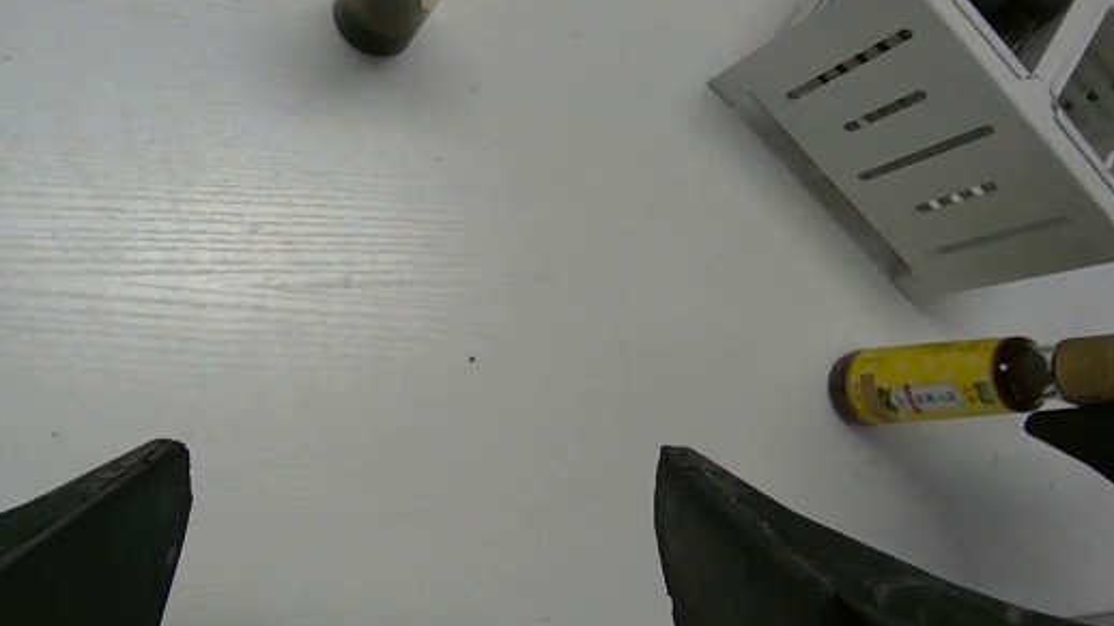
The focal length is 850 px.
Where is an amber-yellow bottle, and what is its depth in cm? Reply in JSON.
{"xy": [968, 377], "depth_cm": 41.2}
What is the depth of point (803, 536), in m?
0.099
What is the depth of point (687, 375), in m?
0.458
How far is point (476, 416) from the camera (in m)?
0.416
